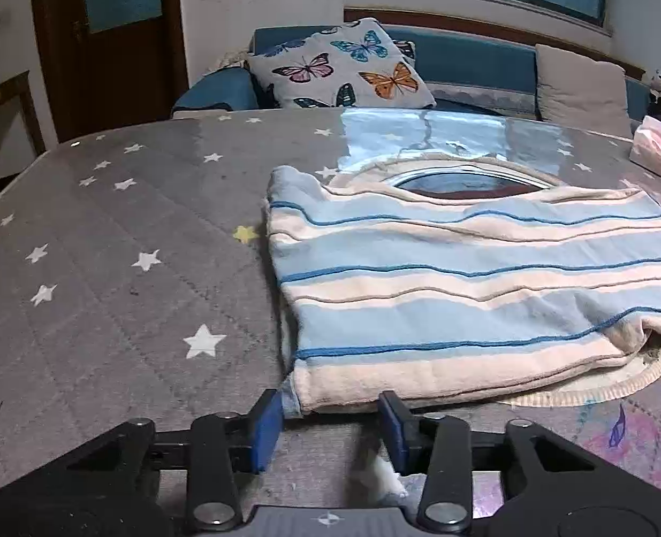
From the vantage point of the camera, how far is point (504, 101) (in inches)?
70.33

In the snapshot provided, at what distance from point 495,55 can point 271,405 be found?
2096 mm

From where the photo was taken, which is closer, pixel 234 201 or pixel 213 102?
pixel 234 201

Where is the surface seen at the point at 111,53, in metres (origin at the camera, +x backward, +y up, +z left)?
(-1.829, 1.284, 1.258)

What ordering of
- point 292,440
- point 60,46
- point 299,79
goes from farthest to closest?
point 60,46 → point 299,79 → point 292,440

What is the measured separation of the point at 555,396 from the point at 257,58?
1670 mm

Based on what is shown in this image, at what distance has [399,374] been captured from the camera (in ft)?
0.566

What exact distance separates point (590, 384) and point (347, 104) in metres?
1.414

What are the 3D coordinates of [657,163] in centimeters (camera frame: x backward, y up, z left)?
(-46.2, 18.2, -51.8)

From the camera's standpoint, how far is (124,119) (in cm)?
206.5

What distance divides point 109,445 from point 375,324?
0.456ft

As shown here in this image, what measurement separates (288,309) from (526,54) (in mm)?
2104

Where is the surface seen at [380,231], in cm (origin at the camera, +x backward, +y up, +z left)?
(-26.7, 2.5, -3.4)

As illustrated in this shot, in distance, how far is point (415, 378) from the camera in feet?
0.567

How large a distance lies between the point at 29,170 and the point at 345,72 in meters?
1.248

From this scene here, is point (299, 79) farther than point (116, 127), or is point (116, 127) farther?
point (116, 127)

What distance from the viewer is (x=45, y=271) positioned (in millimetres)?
269

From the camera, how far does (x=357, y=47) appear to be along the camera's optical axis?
1.469m

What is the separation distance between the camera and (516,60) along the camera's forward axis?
5.519 ft

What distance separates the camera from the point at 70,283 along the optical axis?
25.6 centimetres

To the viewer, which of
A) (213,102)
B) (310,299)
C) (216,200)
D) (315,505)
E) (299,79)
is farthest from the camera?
(299,79)

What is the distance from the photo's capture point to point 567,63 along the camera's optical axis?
5.232 feet

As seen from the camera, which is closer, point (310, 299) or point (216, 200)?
point (310, 299)
